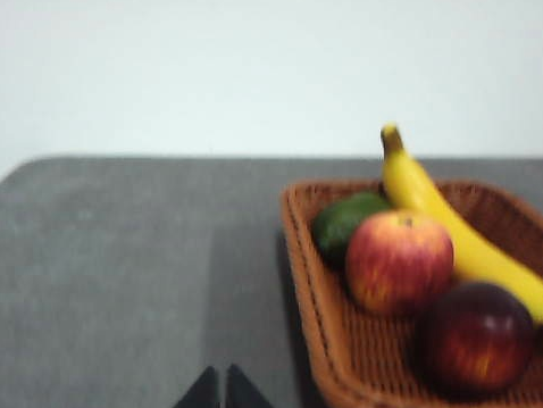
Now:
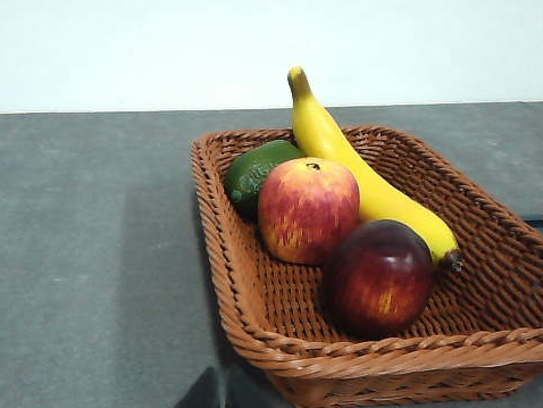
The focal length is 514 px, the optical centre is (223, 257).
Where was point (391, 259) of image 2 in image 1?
[489, 324]
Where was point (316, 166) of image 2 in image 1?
[408, 223]
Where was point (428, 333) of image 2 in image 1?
[526, 400]
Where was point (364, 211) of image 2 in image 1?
[457, 268]
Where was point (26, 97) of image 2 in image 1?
[125, 140]
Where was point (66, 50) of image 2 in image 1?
[164, 99]
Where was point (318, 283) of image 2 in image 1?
[407, 339]
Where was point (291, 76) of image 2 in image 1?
[384, 132]
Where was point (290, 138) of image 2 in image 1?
[379, 190]
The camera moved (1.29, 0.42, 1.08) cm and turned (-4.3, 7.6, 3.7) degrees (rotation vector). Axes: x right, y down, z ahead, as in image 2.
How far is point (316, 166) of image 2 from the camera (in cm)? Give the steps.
Same point in image 1: (408, 223)
Lens distortion: small
Corrected for the turn = (408, 223) rotated by (4.3, -7.6, -3.7) degrees = (332, 177)
Disparity in x = 332 − 316 = 16 px
Pixels from centre = 332 − 223 = 109 px
Depth = (focal length × move right − pixels from centre × move ahead) / disparity = (514 × 1.29 − 109 × 1.08) / 16 = (663.06 − 117.72) / 16 = 545.34 / 16 = 34.1 cm
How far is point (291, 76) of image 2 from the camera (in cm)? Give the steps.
Same point in image 1: (384, 132)
Lens distortion: small
Corrected for the turn = (384, 132) rotated by (4.3, -7.6, -3.7) degrees = (305, 87)
Disparity in x = 305 − 291 = 14 px
Pixels from centre = 305 − 223 = 82 px
Depth = (focal length × move right − pixels from centre × move ahead) / disparity = (514 × 1.29 − 82 × 1.08) / 14 = (663.06 − 88.56) / 14 = 574.5 / 14 = 41.0 cm
